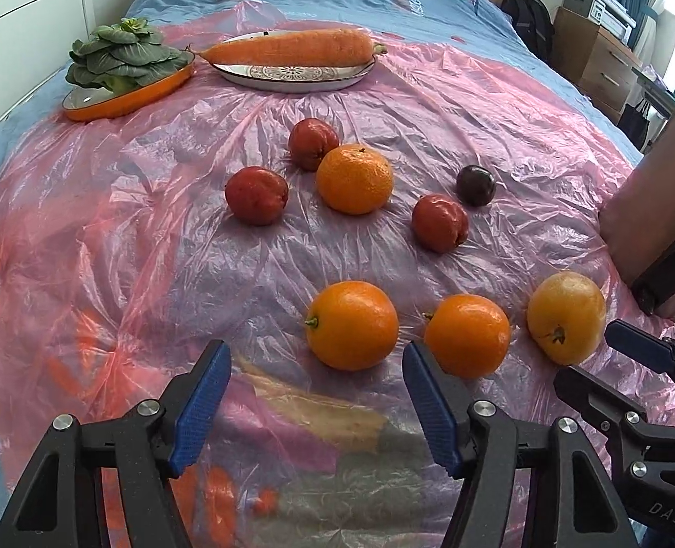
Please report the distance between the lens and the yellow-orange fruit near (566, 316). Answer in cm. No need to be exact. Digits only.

13

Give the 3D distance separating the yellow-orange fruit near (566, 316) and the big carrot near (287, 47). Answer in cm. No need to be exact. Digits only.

33

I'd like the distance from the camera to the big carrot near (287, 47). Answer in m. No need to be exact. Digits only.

0.26

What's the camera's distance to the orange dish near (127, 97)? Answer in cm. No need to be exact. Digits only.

21

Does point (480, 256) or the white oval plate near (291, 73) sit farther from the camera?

white oval plate near (291, 73)

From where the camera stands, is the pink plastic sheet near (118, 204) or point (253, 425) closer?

point (253, 425)

